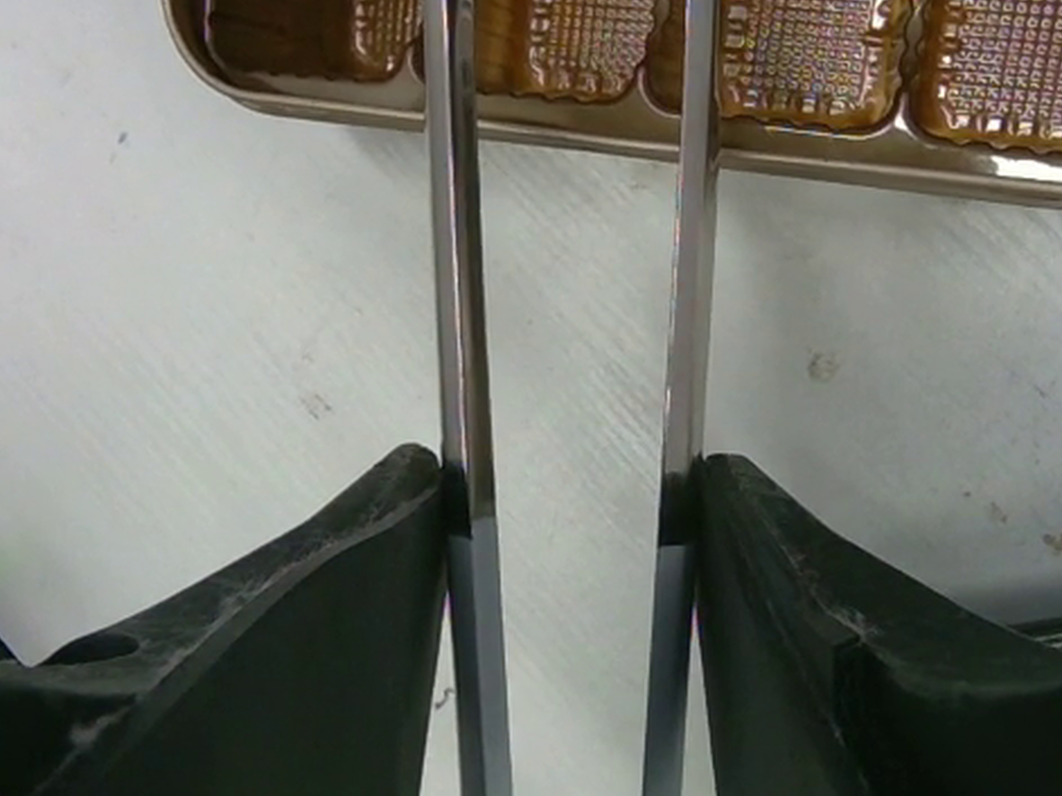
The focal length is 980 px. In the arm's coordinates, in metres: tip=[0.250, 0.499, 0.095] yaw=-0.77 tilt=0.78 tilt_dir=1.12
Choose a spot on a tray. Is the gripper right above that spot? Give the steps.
Tray: pixel (1011, 3)
Spot straight below the gripper: (568, 472)
Gap right in the picture ≈ 0.066 m
Gap up in the picture ≈ 0.080 m
Picture right, in the arm's axes = (cos(yaw), sin(yaw)) = (cos(-0.77), sin(-0.77)) = (0.718, -0.696)
Picture up, in the arm's axes = (-sin(yaw), cos(yaw)) = (0.696, 0.718)
Move = gap right × picture right + gap up × picture up = 0.066 × (0.718, -0.696) + 0.080 × (0.696, 0.718) = (0.103, 0.012) m
Goal = tip + move = (0.250, 0.499) + (0.103, 0.012) = (0.353, 0.511) m
Distance to move = √(0.103² + 0.012²) = 0.104 m
Lined up (within 0.02 m)? 0.104 ≥ 0.02, so no
